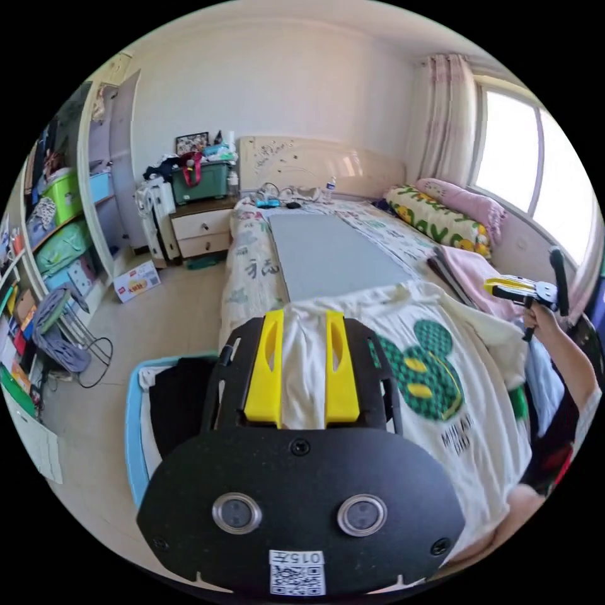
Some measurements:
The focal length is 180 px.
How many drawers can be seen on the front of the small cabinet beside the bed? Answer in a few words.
Two drawers

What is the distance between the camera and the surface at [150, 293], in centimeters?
108.9 cm

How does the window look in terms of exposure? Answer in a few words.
Overexposed, bright white

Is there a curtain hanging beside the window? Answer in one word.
Yes

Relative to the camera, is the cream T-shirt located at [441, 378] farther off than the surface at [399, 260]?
no

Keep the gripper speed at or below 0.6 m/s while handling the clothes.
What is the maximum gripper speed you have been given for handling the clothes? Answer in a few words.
0.6 m/s

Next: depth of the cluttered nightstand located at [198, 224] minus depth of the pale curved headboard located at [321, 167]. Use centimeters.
-38.3 cm

